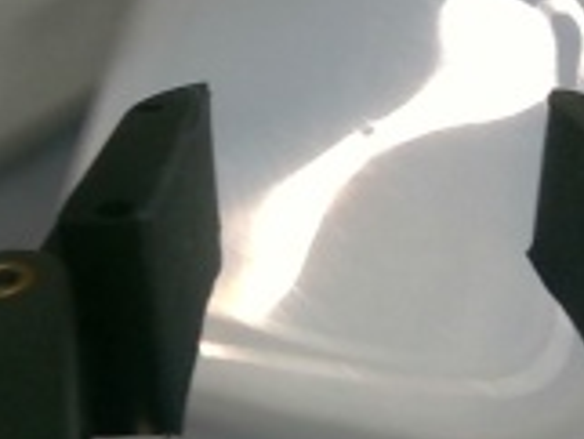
Determine the distance from the spot at pixel (38, 230) to the spot at pixel (132, 52). [inches]
=> approximately 3 inches
How far away does the spot at pixel (67, 157) sit from the point where this was shot? [inches]
=> approximately 9 inches
Find how much deeper the spot at pixel (38, 230) is than the spot at pixel (85, 281) in this image. [inches]
=> approximately 5 inches
How far from the camera would you say the spot at pixel (255, 12) is? [inches]
=> approximately 7 inches
Along the viewing direction, how far away is the spot at pixel (132, 52)? [inches]
=> approximately 7 inches
How far into the scene is the spot at pixel (125, 400), counting from the camera? [inches]
=> approximately 3 inches
distance camera the spot at pixel (136, 197)
[inches]
=> approximately 3 inches
